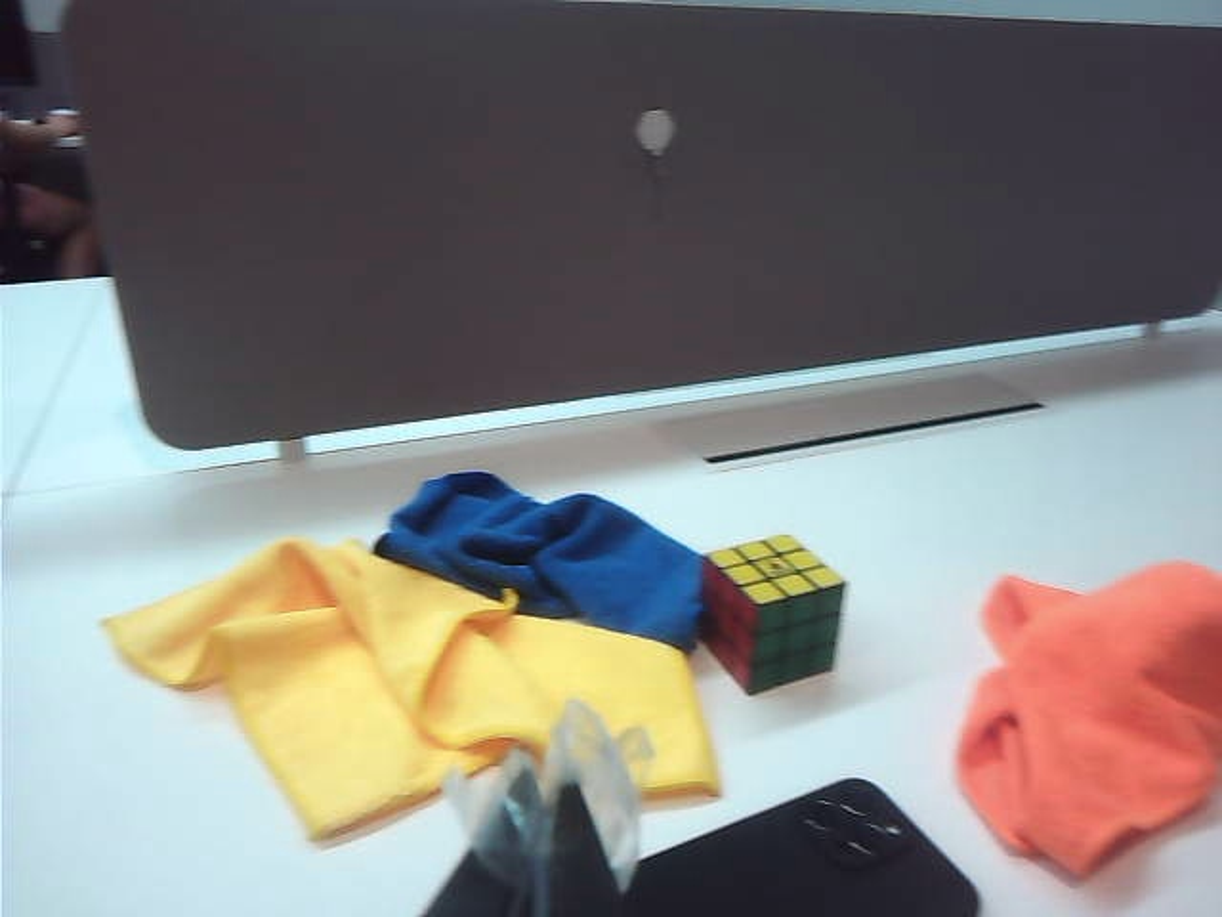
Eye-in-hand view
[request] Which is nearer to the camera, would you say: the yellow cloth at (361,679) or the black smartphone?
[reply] That would be the black smartphone.
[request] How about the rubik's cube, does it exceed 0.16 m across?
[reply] No.
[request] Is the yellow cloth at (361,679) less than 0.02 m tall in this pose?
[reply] No.
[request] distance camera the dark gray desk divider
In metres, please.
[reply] 0.640 m.
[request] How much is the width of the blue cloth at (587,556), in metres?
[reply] Roughly 0.071 m.
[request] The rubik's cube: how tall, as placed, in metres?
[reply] I'd say 0.059 m.
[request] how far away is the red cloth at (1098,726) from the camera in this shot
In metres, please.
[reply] I'd say 0.411 m.
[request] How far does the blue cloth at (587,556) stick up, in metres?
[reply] I'd say 0.046 m.
